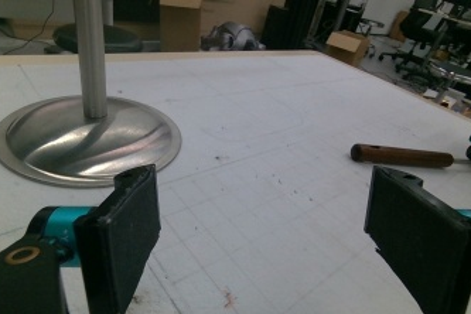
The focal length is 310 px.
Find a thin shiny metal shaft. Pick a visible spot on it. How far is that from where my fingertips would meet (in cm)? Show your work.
Where the fingertips would meet: pixel (259, 189), depth ~ 11.4 cm
Thin shiny metal shaft: pixel (86, 30), depth ~ 21.9 cm
Forward = object depth - fingertip depth = 21.9 - 11.4 = 10.5 cm
Right of the fingertips ~ -11.5 cm
Down from the fingertips ~ -10.7 cm
Total distance = sqrt(forward**2 + right**2 + down**2) = sqrt(10.5**2 + (-11.5)**2 + (-10.7)**2) = 18.9 cm
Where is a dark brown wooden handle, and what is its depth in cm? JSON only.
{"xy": [365, 153], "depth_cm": 32.0}
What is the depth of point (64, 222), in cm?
7.4
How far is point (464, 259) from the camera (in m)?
0.066
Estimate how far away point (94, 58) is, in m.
0.232
